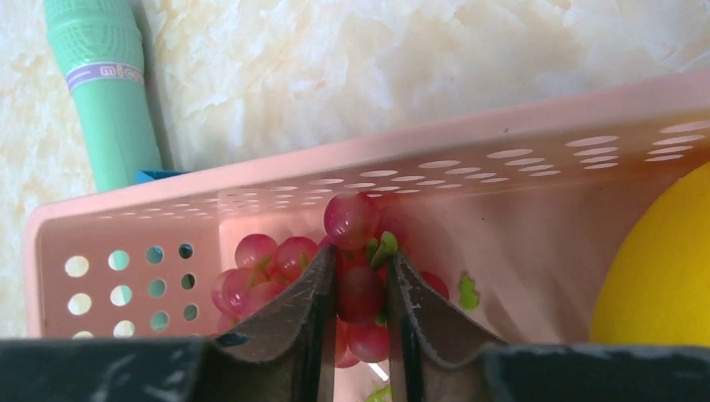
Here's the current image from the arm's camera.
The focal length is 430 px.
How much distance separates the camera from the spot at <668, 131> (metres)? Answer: 0.078
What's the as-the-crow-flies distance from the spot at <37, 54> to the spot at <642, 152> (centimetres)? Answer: 40.3
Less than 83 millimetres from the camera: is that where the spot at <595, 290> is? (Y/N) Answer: N
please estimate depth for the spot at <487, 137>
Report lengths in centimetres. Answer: 8.3
